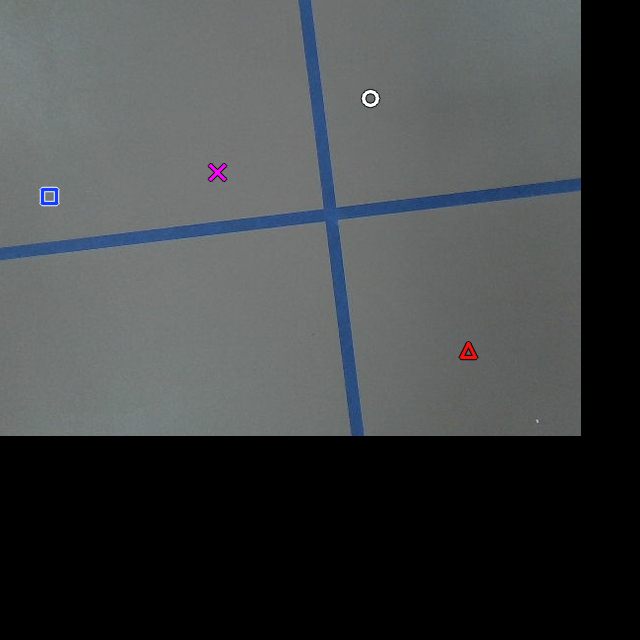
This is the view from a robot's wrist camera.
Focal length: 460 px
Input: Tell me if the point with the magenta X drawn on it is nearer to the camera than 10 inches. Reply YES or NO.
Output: NO.
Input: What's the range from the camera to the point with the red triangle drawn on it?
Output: 14.0 inches.
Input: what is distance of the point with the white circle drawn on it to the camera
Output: 14.1 inches.
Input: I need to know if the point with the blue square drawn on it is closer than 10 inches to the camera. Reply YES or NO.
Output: NO.
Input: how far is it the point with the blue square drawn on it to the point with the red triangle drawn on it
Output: 13.8 inches.
